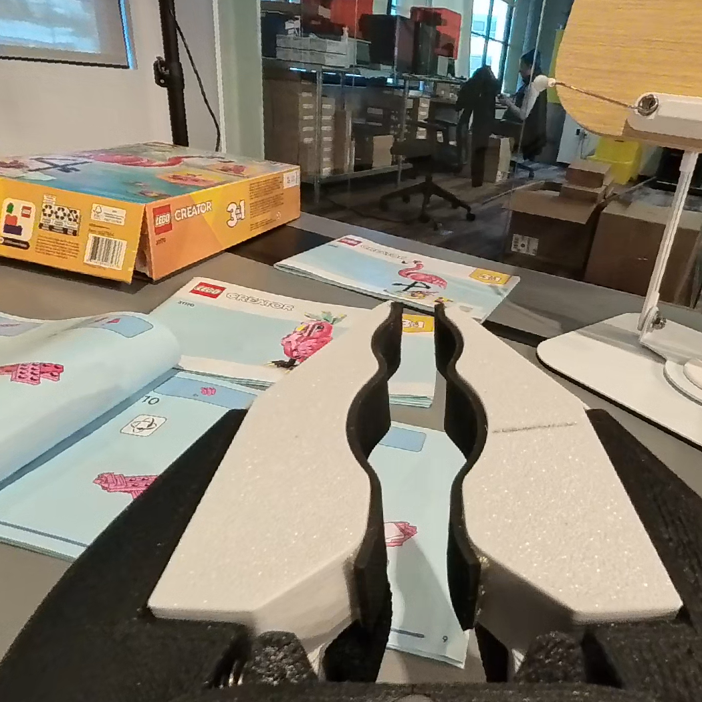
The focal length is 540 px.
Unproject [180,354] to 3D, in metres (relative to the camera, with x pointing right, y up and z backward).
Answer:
(-0.093, -0.002, -0.323)

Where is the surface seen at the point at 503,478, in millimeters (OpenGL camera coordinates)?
(24, -19, -79)

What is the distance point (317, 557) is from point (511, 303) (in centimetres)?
41.4

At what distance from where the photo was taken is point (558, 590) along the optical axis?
0.207 feet

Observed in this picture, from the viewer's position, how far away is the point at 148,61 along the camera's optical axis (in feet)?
10.987

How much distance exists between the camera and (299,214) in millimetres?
662

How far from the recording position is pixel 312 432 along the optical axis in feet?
0.304

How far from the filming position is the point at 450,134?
13.264 ft

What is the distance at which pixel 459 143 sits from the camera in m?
3.796

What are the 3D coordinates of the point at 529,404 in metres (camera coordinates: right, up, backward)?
(0.033, -0.010, -0.093)

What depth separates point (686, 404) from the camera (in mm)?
310

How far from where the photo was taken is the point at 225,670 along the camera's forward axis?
6.2cm

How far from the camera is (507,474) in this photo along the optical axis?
80 millimetres
